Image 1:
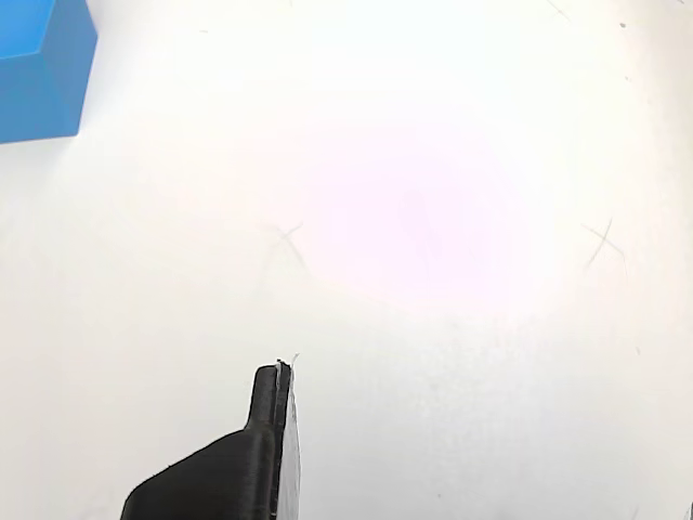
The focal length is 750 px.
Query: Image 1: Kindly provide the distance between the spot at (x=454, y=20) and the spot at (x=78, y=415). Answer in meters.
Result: 0.204 m.
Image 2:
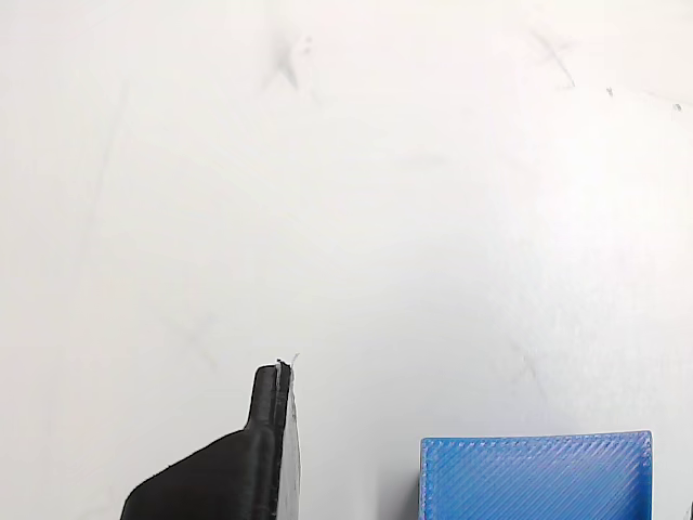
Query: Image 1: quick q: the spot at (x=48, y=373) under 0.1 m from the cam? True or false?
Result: False.
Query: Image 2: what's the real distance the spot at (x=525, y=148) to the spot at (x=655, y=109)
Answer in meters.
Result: 0.049 m.
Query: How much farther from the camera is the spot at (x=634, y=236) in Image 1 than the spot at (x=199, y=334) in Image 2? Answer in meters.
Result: 0.039 m.
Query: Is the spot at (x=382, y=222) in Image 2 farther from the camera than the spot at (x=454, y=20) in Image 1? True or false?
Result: False.
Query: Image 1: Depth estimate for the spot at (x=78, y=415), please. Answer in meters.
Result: 0.212 m.
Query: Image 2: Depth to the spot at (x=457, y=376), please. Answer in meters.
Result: 0.198 m.
